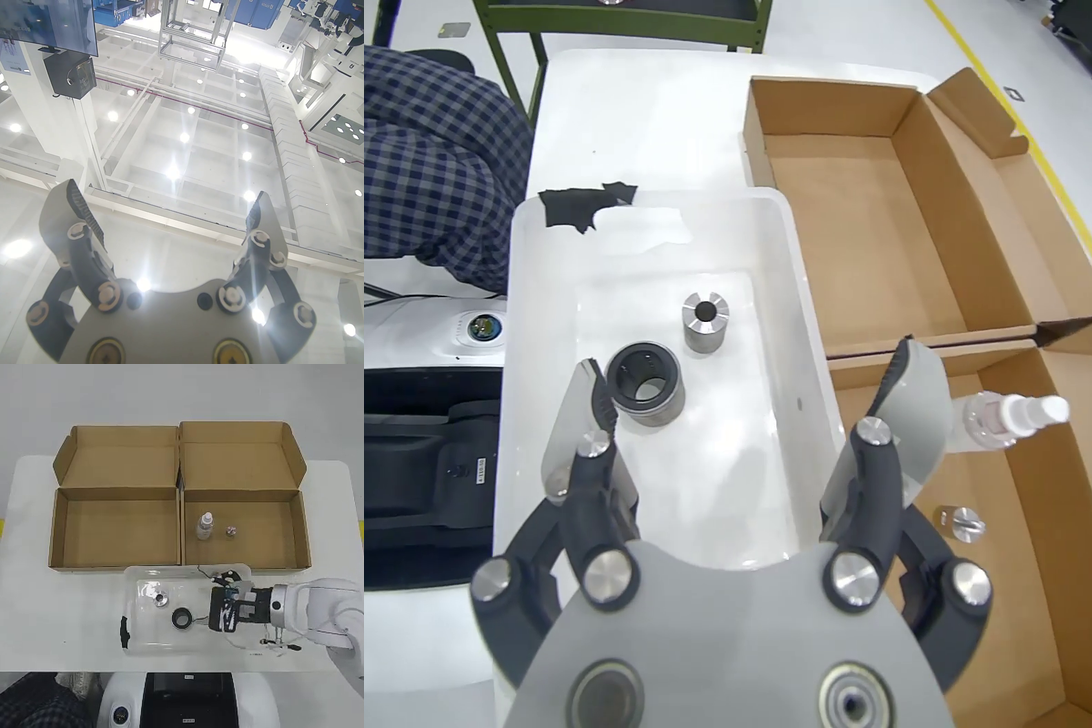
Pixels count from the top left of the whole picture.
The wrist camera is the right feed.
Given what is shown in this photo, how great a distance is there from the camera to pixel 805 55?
1.363 metres

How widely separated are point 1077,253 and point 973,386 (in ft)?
0.953

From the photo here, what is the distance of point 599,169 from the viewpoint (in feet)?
1.176

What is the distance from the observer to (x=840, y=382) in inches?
10.67

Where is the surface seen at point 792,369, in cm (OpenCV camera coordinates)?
(4.9, 0.4, 25.5)

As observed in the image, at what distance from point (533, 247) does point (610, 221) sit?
58 mm

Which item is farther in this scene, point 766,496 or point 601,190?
point 766,496

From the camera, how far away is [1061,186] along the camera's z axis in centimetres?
125.9

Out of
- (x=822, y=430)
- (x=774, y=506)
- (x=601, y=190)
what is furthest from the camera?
(x=774, y=506)

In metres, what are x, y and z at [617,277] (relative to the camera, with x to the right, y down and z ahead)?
(-0.108, -0.083, 0.317)

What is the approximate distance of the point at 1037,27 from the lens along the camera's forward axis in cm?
182.0

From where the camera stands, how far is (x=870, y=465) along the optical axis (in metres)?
0.079

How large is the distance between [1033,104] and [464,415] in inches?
106.17

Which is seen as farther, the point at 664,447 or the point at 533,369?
the point at 664,447

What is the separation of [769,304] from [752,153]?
19.3cm

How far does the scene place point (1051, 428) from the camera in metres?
0.250

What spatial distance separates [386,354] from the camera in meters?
0.496
